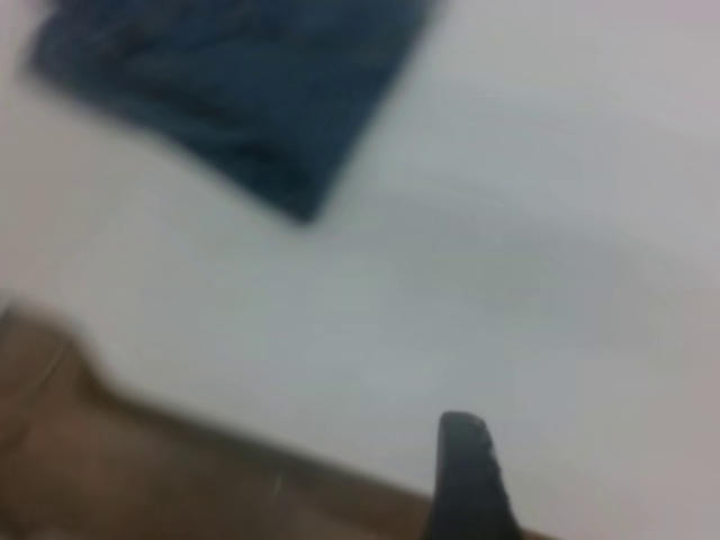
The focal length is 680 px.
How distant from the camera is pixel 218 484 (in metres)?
0.39

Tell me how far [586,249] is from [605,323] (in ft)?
0.15

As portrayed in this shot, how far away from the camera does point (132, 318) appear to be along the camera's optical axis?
421 mm

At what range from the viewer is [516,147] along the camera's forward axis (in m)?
0.44

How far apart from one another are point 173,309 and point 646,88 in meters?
0.34

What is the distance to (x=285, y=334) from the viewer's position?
16.19 inches

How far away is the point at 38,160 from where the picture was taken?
1.508ft

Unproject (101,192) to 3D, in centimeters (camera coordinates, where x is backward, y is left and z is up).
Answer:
(-44.9, 16.4, 5.4)

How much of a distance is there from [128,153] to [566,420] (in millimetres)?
321

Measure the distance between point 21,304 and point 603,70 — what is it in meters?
0.40

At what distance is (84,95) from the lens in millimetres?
468

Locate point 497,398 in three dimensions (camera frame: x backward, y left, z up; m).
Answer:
(-0.393, -0.082, -0.070)

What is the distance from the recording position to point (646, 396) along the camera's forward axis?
39.1 cm

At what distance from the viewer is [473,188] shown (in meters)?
0.43

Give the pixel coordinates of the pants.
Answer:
(237,89)
